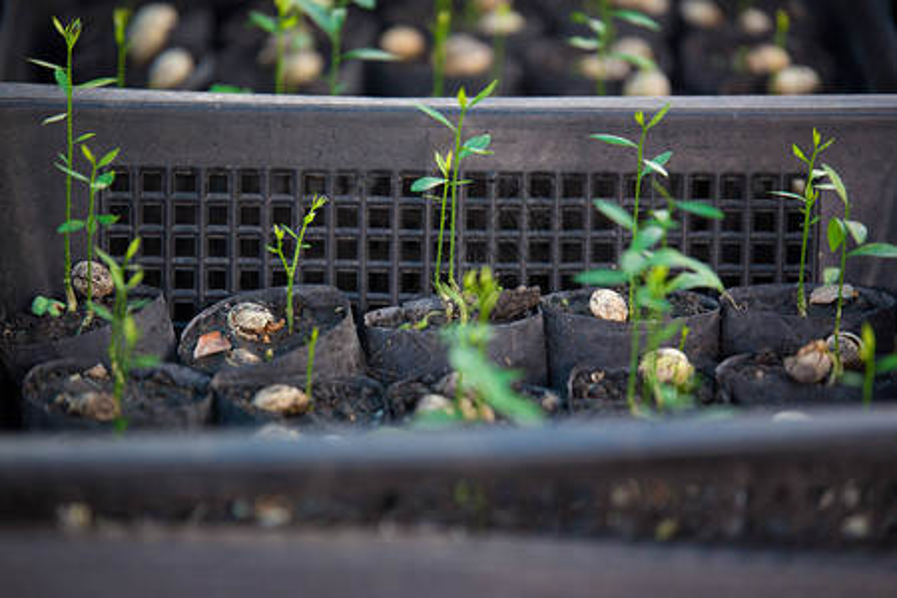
[INFO] true-size winner the green sprouting plant at <70, 138> vs the white seed at <282, 399>: The green sprouting plant
[INFO] distance the seed on soil at <88, 405> to the green sprouting plant at <70, 138>: 0.122 meters
[INFO] the seed on soil at <88, 405> len: 0.022 meters
[INFO] range to the black plastic pot at <140, 401>: 0.576 meters
[INFO] depth to the white seed at <282, 399>: 0.575 meters
[INFO] the seed on soil at <88, 405> camera range: 0.556 meters
